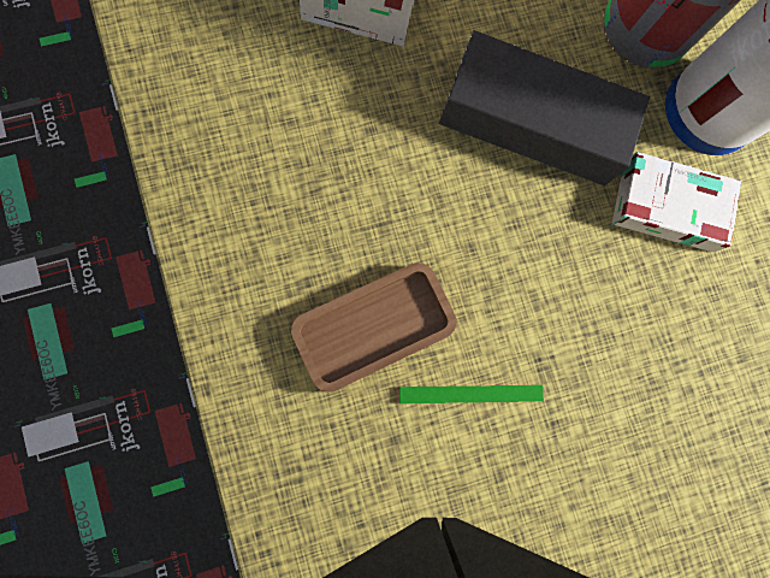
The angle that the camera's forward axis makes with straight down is 11 deg.
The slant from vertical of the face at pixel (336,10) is 0 deg.
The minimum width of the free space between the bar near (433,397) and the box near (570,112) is 14.3 centimeters.
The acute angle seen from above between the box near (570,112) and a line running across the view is 20 deg.
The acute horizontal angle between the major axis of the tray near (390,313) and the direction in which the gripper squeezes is 27 deg.
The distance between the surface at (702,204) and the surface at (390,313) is 21.7 centimeters.
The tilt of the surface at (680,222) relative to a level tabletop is 0 deg.
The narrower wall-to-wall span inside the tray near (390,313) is 4.0 centimeters.
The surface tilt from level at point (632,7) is 90 deg.
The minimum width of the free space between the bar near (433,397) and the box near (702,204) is 12.0 centimeters.
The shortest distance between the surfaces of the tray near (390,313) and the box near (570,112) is 9.8 centimeters.
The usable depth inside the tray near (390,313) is 0.9 centimeters.
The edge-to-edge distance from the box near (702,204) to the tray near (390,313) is 12.8 centimeters.
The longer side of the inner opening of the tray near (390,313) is 8.7 centimeters.
